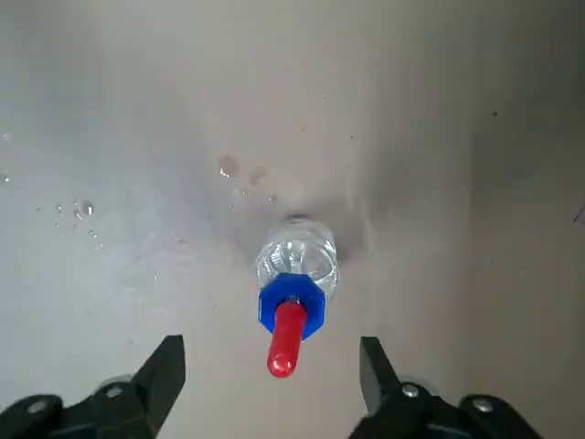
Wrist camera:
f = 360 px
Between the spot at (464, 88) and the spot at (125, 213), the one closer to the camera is the spot at (464, 88).
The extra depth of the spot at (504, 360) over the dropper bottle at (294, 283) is 0.11 meters.
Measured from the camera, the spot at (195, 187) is 0.28 meters away.
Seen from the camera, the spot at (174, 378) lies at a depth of 0.13 meters.
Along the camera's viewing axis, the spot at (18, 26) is 0.27 meters out.
